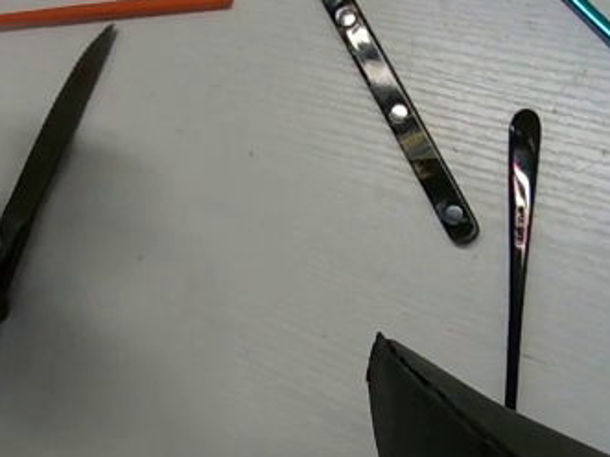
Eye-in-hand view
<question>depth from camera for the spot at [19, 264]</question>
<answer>I'd say 14.1 inches.</answer>
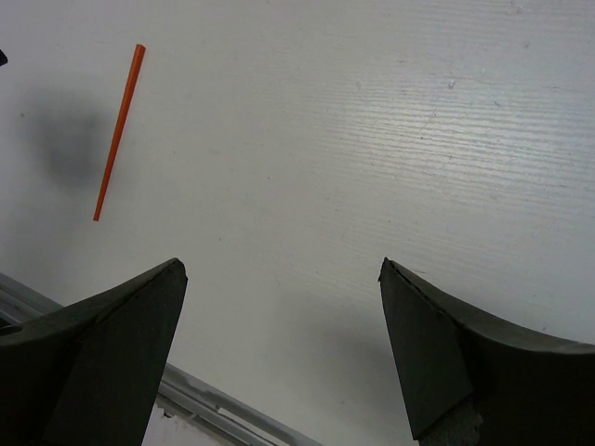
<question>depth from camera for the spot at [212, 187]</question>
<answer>I'd say 12.9 inches.</answer>
